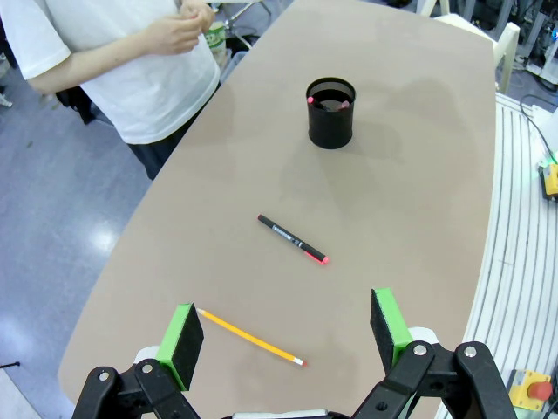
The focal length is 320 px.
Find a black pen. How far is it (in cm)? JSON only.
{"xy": [316, 255], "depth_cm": 47.4}
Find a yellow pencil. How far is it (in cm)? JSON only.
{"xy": [218, 320], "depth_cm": 45.1}
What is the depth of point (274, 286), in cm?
47.0
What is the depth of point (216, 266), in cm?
49.5
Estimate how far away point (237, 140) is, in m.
0.598
